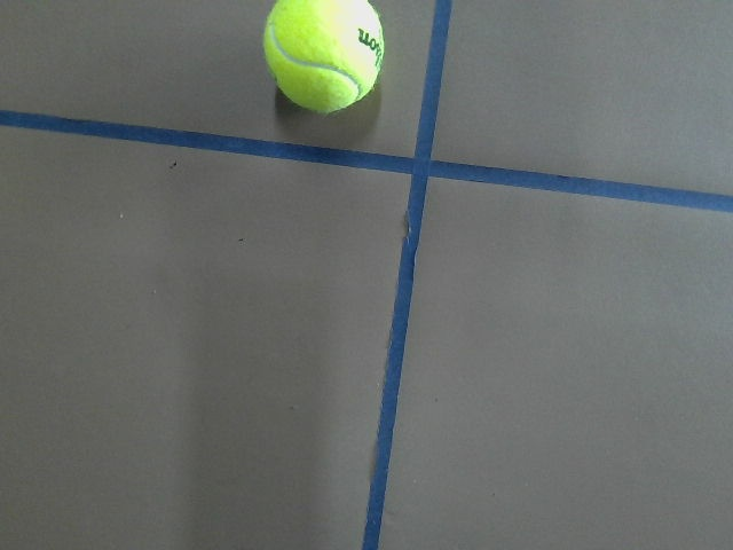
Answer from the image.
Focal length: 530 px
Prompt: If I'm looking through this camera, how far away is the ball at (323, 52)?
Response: It's 27.2 cm away.

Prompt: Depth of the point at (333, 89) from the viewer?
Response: That's 28.6 cm.

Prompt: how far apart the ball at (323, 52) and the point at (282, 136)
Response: About 7.9 cm.

